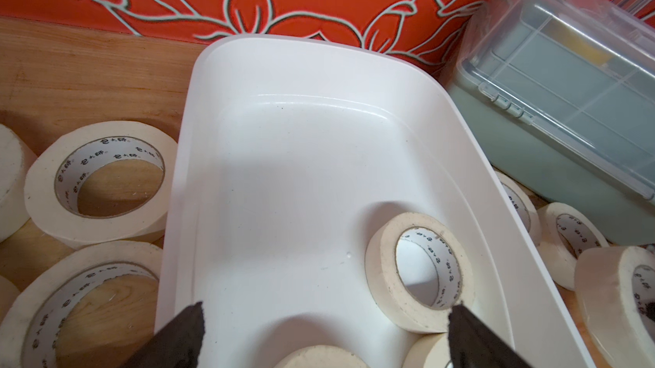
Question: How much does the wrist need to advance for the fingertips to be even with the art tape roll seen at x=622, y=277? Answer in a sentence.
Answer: Counting only the direction the gripper points, the art tape roll seen at x=622, y=277 is ahead of the jaw tips by 14.8cm.

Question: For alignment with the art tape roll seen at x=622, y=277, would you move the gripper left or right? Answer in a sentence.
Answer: Relative to my fingers, the art tape roll seen at x=622, y=277 is on my right.

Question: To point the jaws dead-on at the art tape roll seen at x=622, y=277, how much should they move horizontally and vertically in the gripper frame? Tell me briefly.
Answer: Move 34.0cm to the right and 14.8cm down.

